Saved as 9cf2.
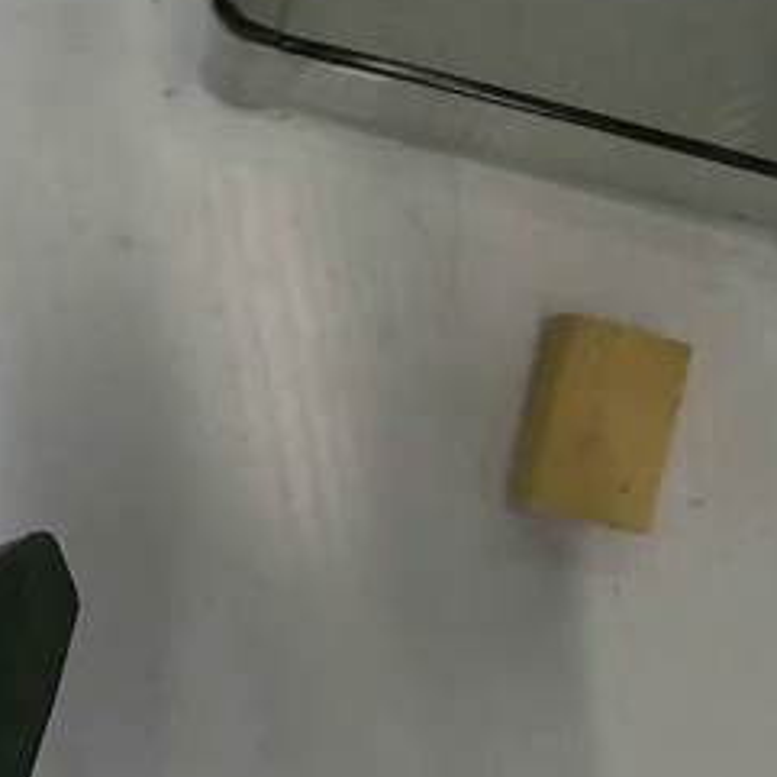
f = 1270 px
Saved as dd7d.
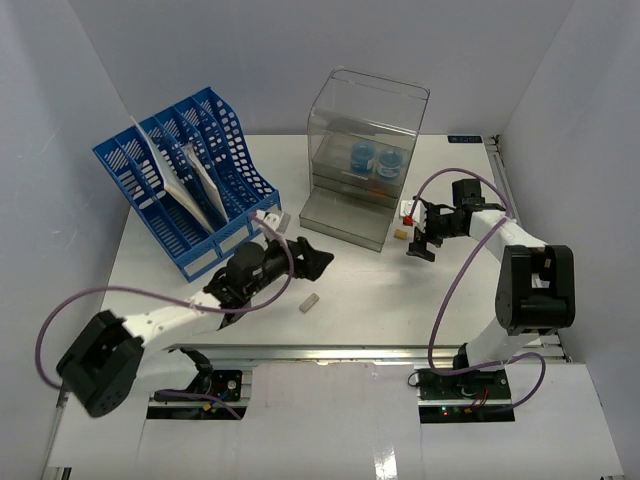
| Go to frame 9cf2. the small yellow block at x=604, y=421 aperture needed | 25 mm |
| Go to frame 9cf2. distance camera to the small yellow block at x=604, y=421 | 202 mm |
